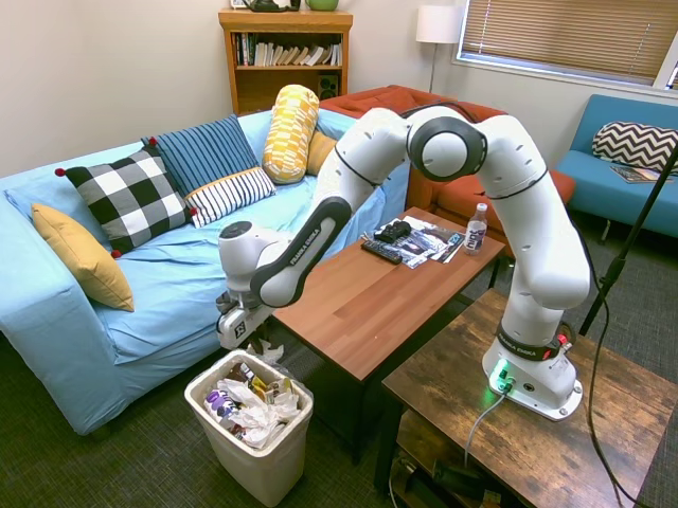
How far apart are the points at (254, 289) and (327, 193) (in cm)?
23.2
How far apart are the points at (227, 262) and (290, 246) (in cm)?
16.9
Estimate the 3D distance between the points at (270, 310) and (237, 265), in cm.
19.2
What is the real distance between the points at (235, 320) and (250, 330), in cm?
6.7
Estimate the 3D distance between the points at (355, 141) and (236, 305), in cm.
43.2
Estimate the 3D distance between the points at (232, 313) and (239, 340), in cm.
6.6
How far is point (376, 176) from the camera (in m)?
0.744
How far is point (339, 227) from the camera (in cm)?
75.2
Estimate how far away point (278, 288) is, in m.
0.779
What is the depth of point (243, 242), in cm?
83.3
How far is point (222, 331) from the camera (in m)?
0.888
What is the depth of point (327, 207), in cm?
73.6
